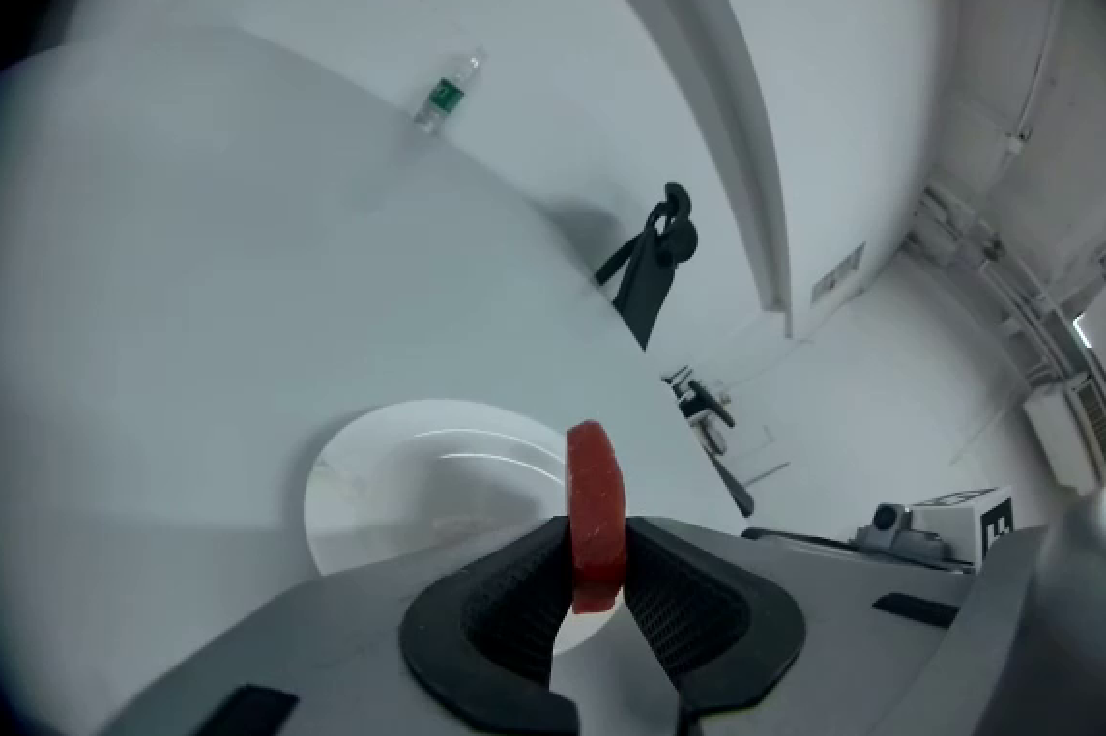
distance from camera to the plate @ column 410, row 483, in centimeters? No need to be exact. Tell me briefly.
The depth at the plate @ column 410, row 483 is 10 centimeters.

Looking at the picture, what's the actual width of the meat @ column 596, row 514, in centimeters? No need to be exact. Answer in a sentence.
The real width of the meat @ column 596, row 514 is roughly 2 centimeters.

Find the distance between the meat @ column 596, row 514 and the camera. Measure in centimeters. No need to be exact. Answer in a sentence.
Measured from the camera, the meat @ column 596, row 514 is 9 centimeters away.

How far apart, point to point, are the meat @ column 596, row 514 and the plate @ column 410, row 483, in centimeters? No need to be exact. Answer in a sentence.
Between the meat @ column 596, row 514 and the plate @ column 410, row 483, the distance is 7 centimeters.

